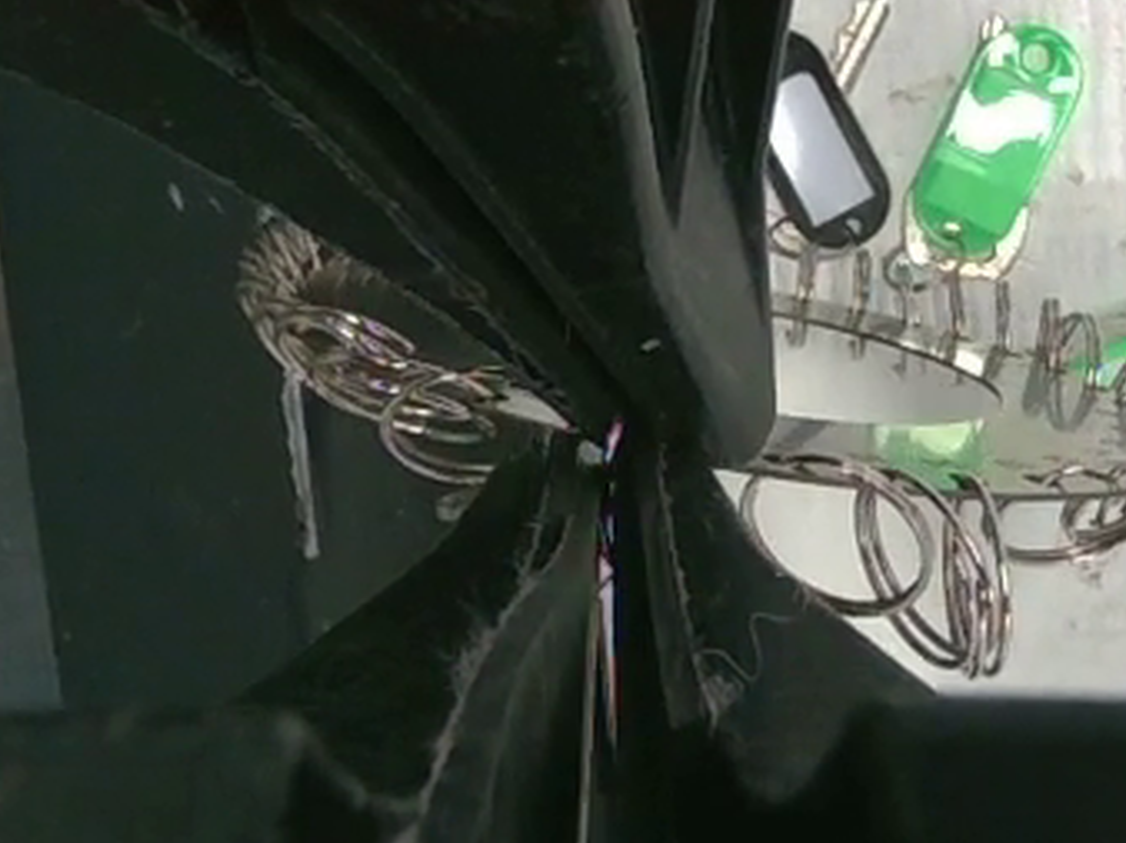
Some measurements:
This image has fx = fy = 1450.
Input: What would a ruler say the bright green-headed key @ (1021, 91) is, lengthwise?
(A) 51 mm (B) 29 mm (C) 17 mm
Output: A
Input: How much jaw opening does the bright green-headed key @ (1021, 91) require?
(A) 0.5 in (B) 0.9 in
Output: B
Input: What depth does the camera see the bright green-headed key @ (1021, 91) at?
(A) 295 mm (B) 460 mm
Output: A
